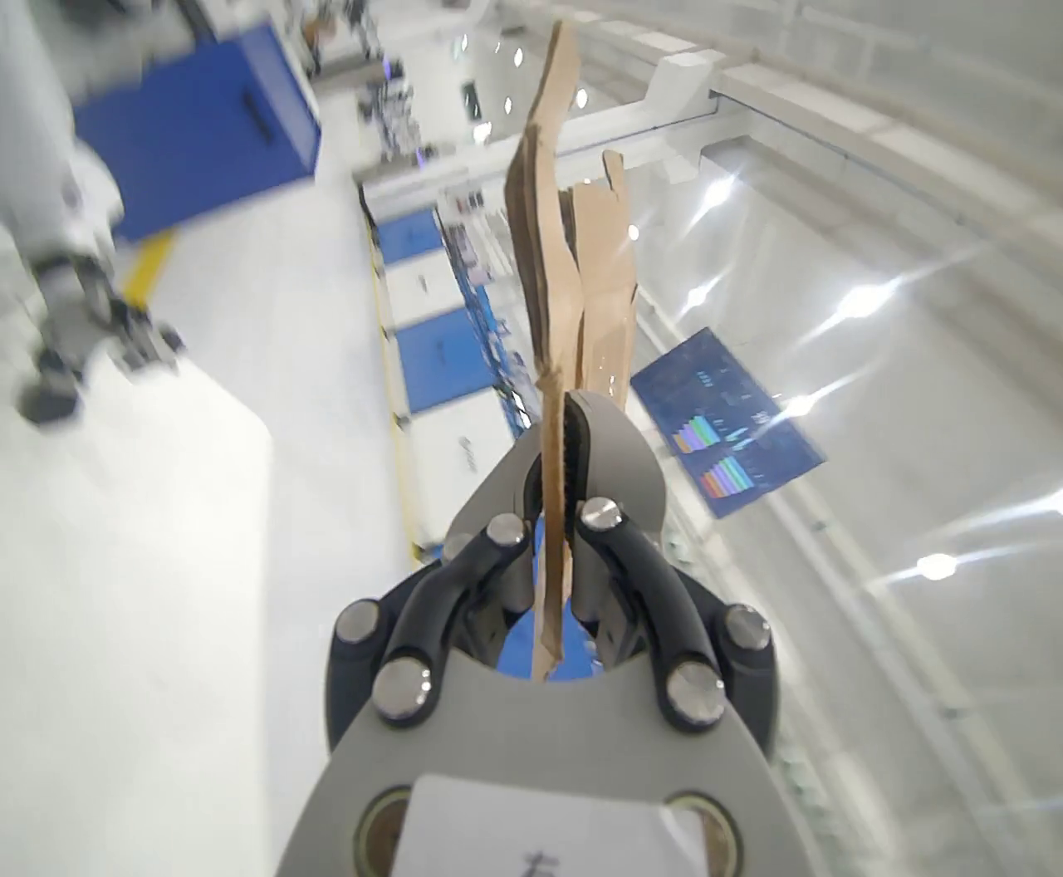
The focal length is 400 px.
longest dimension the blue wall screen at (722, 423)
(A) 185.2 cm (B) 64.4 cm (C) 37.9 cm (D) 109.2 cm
(A) 185.2 cm
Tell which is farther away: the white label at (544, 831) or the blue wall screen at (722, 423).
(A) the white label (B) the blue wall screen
(B) the blue wall screen
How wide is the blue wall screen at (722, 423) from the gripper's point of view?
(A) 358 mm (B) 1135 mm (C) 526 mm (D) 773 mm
(B) 1135 mm
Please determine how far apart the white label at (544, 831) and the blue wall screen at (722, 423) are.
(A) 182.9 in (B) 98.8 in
(A) 182.9 in
